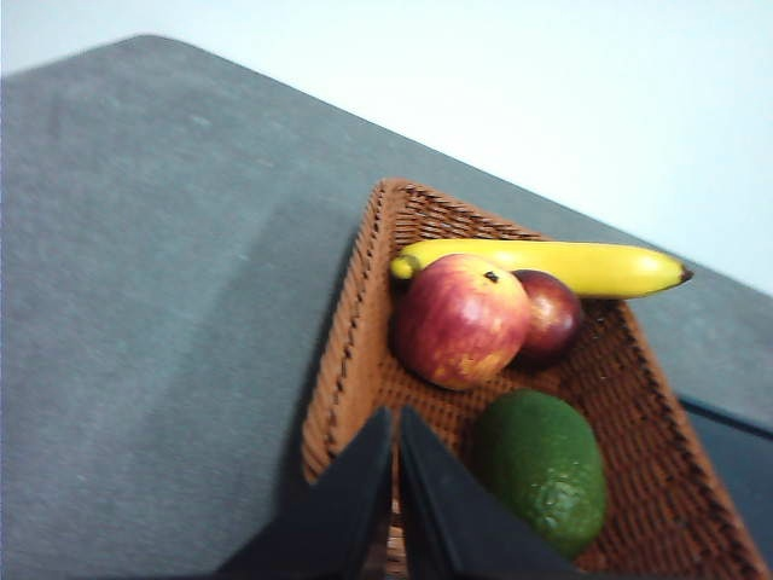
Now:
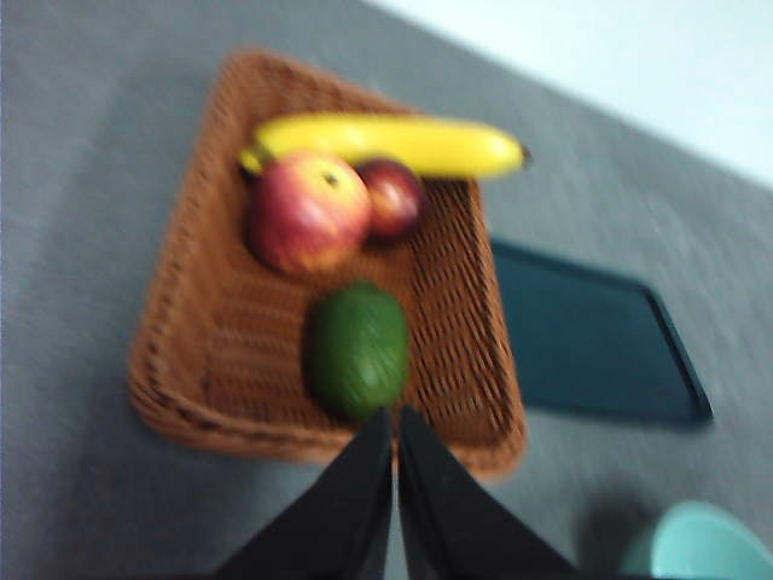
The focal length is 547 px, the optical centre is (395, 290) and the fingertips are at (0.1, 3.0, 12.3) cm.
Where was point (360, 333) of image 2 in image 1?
[545, 438]
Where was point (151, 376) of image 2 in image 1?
[330, 449]
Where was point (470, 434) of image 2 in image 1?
out of view
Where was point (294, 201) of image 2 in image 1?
[456, 295]
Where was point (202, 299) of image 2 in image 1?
[366, 390]
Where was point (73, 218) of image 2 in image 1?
[226, 315]
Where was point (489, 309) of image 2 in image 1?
[685, 437]
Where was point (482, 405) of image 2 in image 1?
[705, 562]
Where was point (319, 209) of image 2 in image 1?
[482, 305]
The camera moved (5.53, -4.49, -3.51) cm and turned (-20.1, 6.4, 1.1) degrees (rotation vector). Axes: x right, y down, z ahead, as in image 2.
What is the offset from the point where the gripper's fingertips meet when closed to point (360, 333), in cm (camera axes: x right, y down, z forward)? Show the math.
Same point in image 1: (545, 438)
Lens distortion: small
Corrected for the turn = (545, 438) rotated by (20.1, -6.4, -1.1) degrees = (478, 239)
Parallax in x = 478 - 360 = 118 px
Pixels from centre = 478 - 395 = 83 px
Depth = (focal length * move right - pixels from centre * move ahead) / parallax = (547 * 5.53 - 83 * (-3.51)) / 118 = (3024.91 - (-291.33)) / 118 = 3316.24 / 118 = 28.1 cm
Right of the camera = (x - centre x) * depth / focal length = (360 - 395) * 28.1 / 547 = -1.8 cm
Down from the camera = (y - centre y) * depth / focal length = (333 - 290) * 28.1 / 547 = 2.2 cm
Offset = (right, down, depth) - fingertips = (-1.8, 2.2, 28.1) - (0.1, 3.0, 12.3) = (-1.9, -0.8, 15.8) cm
Is that point where the fingertips would close? no
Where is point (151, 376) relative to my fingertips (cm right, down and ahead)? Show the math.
Same point in image 1: (330, 449)
Lens distortion: small
Corrected for the turn = (330, 449) rotated by (20.1, -6.4, -1.1) degrees = (271, 255)
Parallax in y = 255 - 376 = -121 px
Pixels from centre = 255 - 290 = -35 px
Depth = (focal length * move down - pixels from centre * move ahead) / parallax = (547 * (-4.49) - (-35) * (-3.51)) / (-121) = (-2456.03 - 122.85) / (-121) = -2578.88 / (-121) = 21.3 cm
Right of the camera = (x - centre x) * depth / focal length = (151 - 395) * 21.3 / 547 = -9.5 cm
Down from the camera = (y - centre y) * depth / focal length = (376 - 290) * 21.3 / 547 = 3.3 cm
Offset = (right, down, depth) - fingertips = (-9.5, 3.3, 21.3) - (0.1, 3.0, 12.3) = (-9.6, 0.3, 9.0) cm
Is that point where the fingertips would close? no
